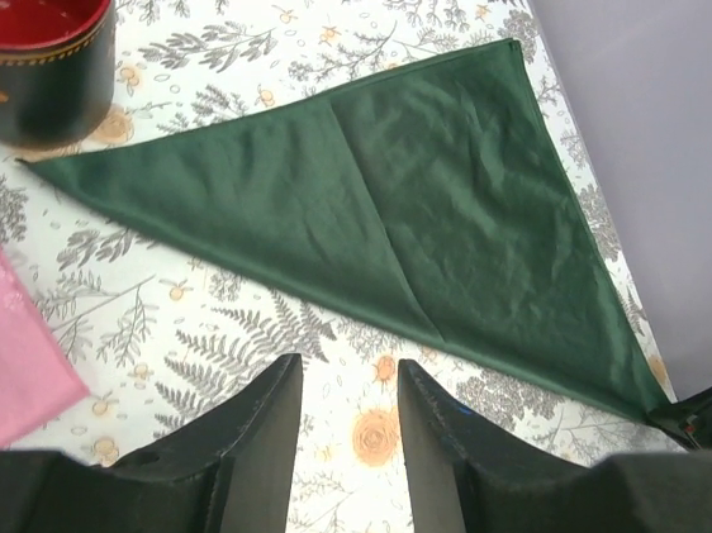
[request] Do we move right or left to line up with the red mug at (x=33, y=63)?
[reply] Left
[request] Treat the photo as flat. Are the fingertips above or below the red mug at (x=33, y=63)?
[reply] Below
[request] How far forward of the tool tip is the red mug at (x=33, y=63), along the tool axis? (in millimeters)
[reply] Approximately 155 mm
